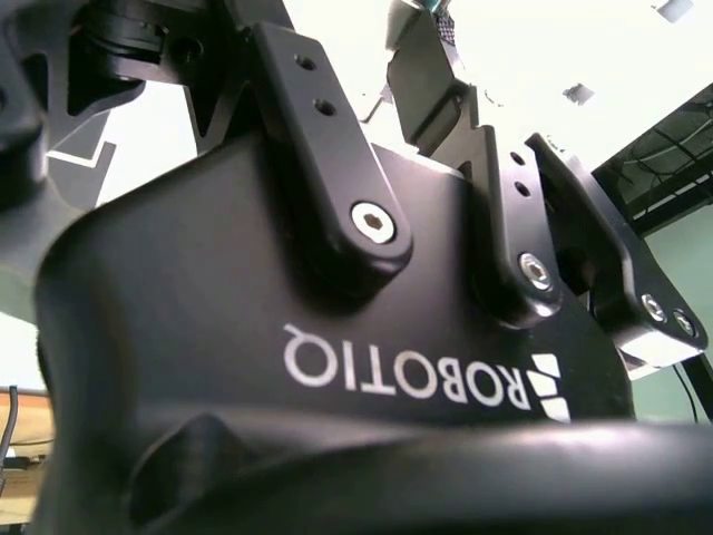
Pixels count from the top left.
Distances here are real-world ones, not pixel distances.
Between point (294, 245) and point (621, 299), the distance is 0.081 metres.
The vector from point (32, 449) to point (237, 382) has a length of 1.469 metres.
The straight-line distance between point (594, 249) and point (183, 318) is 0.106 metres.
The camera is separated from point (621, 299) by 0.105 metres.
